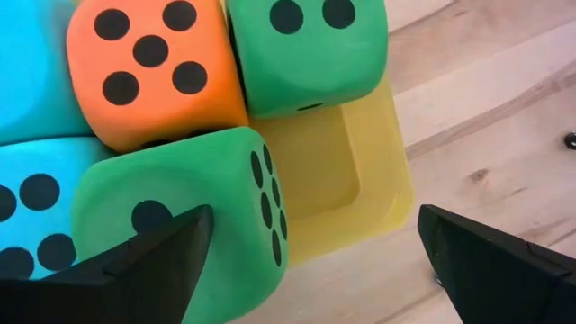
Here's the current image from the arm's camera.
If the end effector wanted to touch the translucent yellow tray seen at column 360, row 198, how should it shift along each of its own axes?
right: 4.6 cm; down: 5.2 cm; forward: 11.7 cm
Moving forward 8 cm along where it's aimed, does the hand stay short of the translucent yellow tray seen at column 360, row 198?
yes
